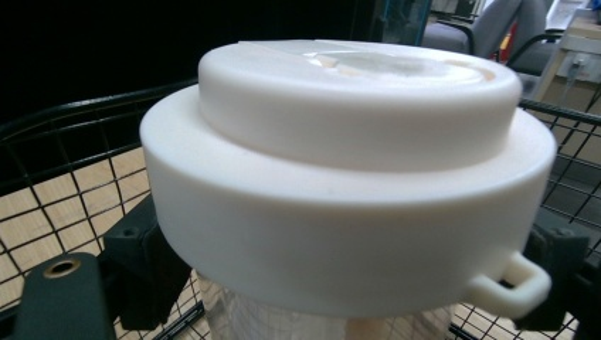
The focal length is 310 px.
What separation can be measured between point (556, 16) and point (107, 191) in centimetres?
425.1

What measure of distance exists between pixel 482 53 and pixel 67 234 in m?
3.095

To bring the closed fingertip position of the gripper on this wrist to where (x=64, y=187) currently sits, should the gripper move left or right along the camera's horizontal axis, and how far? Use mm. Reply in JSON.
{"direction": "left", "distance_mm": 253}

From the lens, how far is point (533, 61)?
2628mm

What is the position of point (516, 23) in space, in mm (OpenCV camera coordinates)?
(1827, -1234, 2574)

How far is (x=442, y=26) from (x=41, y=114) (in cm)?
308.7

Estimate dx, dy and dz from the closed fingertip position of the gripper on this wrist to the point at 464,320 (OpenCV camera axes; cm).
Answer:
(10.9, 10.1, 10.6)

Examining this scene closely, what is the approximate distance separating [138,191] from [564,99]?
134.2cm

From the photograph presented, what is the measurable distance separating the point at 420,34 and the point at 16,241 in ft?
5.796

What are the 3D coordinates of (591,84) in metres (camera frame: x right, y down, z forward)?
(0.953, -0.279, 1.001)

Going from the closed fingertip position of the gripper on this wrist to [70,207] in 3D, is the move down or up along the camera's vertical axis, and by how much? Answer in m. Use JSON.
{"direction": "down", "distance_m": 0.030}

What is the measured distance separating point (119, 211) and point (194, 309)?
0.138 metres

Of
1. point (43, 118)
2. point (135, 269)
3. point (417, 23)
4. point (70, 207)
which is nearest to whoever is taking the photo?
point (135, 269)

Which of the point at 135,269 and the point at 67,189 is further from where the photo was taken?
the point at 67,189

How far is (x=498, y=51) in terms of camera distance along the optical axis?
287.6 cm

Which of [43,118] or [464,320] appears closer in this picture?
[43,118]

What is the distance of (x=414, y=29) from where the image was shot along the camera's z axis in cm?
157.6

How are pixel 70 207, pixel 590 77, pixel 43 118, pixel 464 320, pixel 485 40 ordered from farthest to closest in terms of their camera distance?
1. pixel 485 40
2. pixel 590 77
3. pixel 70 207
4. pixel 464 320
5. pixel 43 118

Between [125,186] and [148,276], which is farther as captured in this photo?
[125,186]

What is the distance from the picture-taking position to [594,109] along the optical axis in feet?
3.360

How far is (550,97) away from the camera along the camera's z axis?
1089mm

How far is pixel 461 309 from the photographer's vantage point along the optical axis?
0.751 ft

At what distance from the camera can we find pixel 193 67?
43.61 inches

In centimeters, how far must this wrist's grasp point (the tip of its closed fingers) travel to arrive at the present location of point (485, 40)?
307.8

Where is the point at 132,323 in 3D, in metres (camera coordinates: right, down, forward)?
(-0.039, 0.036, 0.072)

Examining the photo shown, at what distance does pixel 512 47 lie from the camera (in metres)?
2.699

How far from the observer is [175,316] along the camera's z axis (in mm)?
210
